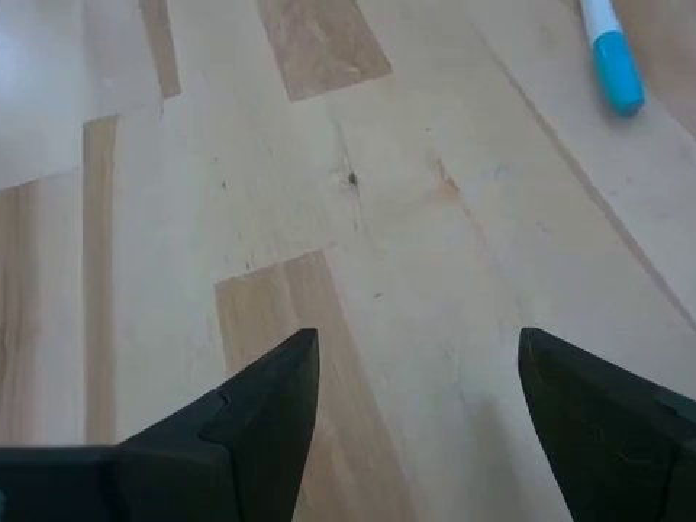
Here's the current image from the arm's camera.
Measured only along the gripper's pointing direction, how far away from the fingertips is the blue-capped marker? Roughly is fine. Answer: approx. 0.09 meters
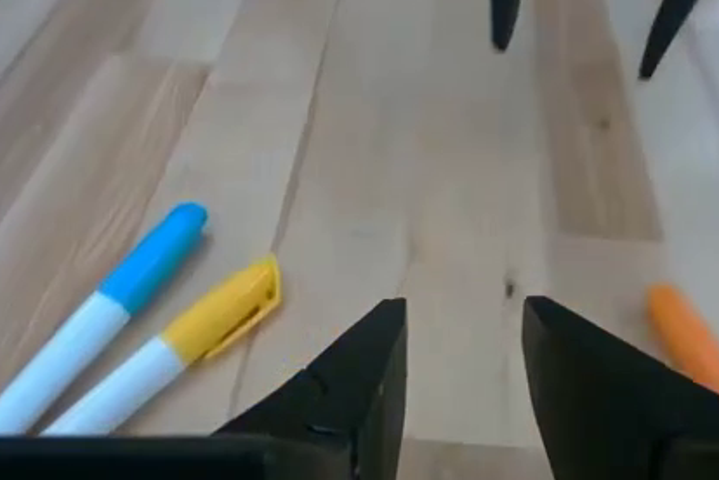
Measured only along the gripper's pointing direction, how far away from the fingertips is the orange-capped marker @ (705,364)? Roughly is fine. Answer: approx. 0.04 meters
